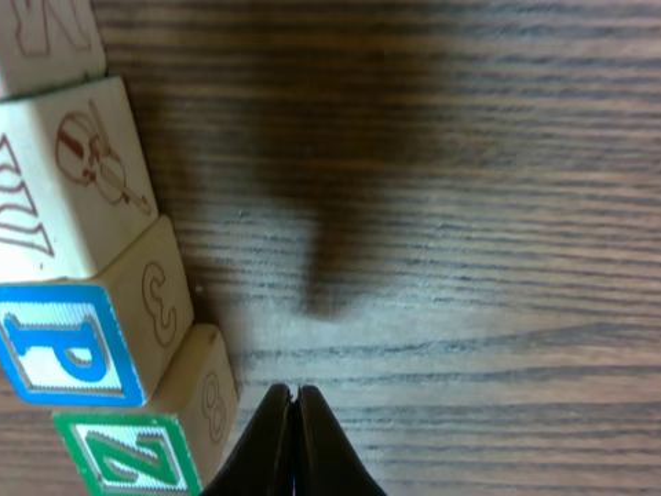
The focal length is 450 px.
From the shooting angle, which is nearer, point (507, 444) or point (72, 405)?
point (72, 405)

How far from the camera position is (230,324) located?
0.375 ft

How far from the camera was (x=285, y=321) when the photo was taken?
0.370 ft

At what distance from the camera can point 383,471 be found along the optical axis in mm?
136

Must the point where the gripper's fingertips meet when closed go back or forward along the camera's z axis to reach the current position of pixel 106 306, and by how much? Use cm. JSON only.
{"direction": "back", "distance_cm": 1.9}

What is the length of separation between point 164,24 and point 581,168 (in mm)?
85

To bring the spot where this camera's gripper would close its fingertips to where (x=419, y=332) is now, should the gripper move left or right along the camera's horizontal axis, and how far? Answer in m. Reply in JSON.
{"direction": "right", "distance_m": 0.030}

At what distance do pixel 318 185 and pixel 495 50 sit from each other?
0.134 feet

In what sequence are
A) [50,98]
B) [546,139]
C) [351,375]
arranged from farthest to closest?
1. [351,375]
2. [546,139]
3. [50,98]

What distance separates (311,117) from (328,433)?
58mm

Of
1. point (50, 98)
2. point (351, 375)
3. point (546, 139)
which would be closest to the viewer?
point (50, 98)

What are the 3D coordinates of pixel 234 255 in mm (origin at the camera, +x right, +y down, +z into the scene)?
(-23, 2, 105)

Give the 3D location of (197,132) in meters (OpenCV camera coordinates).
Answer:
(-0.028, -0.024, 0.091)

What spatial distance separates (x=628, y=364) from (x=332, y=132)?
8.9 centimetres

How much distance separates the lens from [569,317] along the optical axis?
0.11 metres

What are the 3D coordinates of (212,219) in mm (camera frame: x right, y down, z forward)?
(-27, -6, 101)

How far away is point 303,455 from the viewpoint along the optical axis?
0.226ft

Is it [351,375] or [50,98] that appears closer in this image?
[50,98]

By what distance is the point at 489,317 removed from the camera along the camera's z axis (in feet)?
0.35

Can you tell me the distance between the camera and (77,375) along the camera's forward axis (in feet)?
0.28

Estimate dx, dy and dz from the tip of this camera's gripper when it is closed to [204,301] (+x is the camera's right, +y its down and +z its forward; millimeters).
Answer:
(-24, -21, 17)

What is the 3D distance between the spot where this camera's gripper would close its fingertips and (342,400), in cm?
3.2

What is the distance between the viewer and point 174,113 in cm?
9.0

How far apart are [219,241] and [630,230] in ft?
0.29

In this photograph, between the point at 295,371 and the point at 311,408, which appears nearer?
the point at 311,408

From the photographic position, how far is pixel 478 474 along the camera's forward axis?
0.437 ft

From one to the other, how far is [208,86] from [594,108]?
0.07 m
